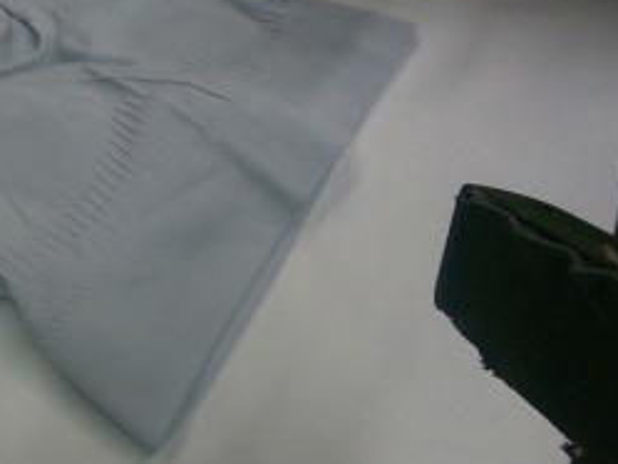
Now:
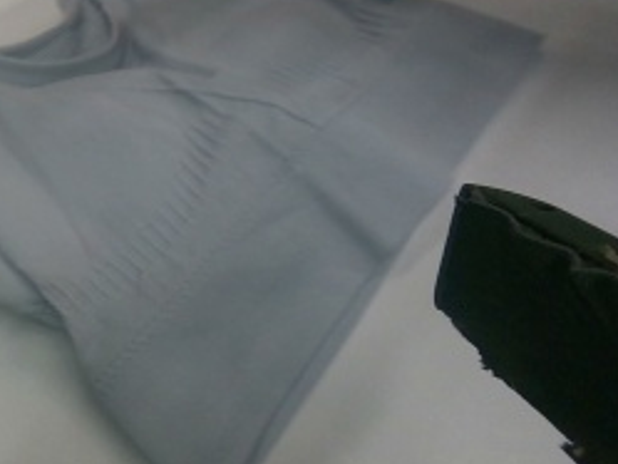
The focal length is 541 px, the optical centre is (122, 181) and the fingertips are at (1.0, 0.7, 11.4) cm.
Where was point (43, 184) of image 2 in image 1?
out of view
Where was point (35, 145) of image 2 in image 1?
out of view
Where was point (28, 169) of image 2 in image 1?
out of view
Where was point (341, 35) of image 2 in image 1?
[246, 33]
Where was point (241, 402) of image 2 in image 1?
[178, 343]
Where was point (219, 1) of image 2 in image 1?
[137, 9]
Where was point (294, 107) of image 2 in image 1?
[207, 86]
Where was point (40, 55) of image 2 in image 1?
out of view
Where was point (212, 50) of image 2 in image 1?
[132, 47]
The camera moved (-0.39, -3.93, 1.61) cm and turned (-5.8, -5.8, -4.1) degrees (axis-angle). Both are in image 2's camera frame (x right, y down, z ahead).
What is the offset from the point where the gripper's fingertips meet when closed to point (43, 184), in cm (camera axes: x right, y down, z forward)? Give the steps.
In image 1: out of view, so can't triangulate
Depth ≈ 27.5 cm
Right of the camera = (x - centre x) × depth / focal length = (43 - 122) × 27.5 / 541 = -4.0 cm
Down from the camera = (y - centre y) × depth / focal length = (184 - 181) × 27.5 / 541 = 0.2 cm
Offset = (right, down, depth) - fingertips = (-4.0, 0.2, 27.5) - (1.0, 0.7, 11.4) = (-5.0, -0.5, 16.1) cm
Between the fingers? no
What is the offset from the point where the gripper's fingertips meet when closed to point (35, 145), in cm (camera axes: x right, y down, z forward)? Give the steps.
In image 1: out of view, so can't triangulate
Depth ≈ 28.0 cm
Right of the camera = (x - centre x) × depth / focal length = (35 - 122) × 28.0 / 541 = -4.5 cm
Down from the camera = (y - centre y) × depth / focal length = (145 - 181) × 28.0 / 541 = -1.9 cm
Offset = (right, down, depth) - fingertips = (-4.5, -1.9, 28.0) - (1.0, 0.7, 11.4) = (-5.5, -2.6, 16.6) cm
Between the fingers? no
